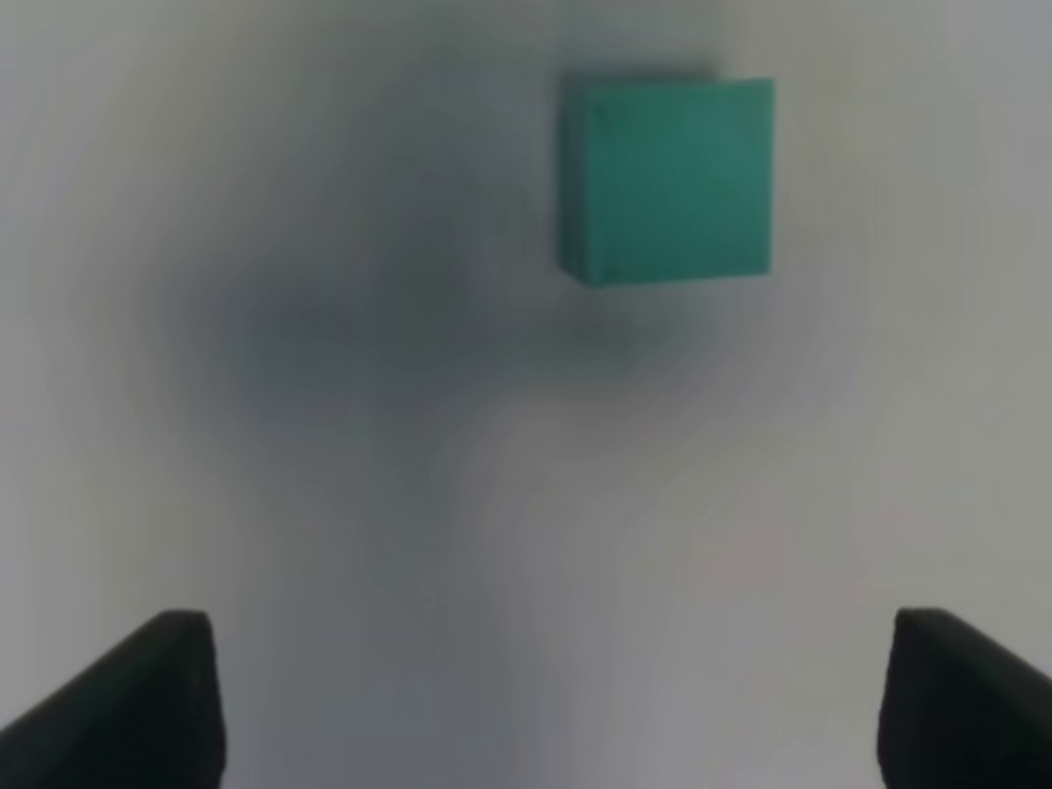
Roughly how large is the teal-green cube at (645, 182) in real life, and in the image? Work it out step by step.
True size ≈ 4.9 cm
Opposite edges: (561, 182), (771, 182)
Size in the image = 771 - 561 = 210 px
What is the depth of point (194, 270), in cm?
23.3
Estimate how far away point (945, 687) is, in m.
0.105
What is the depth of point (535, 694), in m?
0.268
